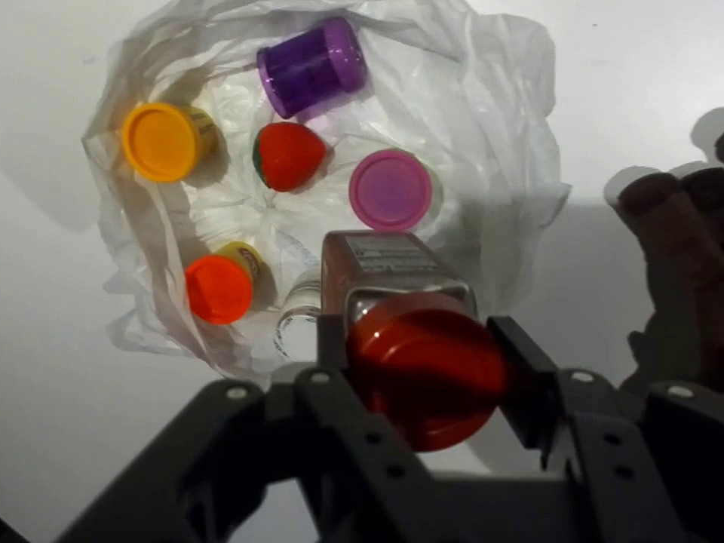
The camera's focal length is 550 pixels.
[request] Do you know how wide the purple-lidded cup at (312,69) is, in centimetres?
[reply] 4.0 centimetres
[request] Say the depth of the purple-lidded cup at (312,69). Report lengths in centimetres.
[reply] 33.6 centimetres
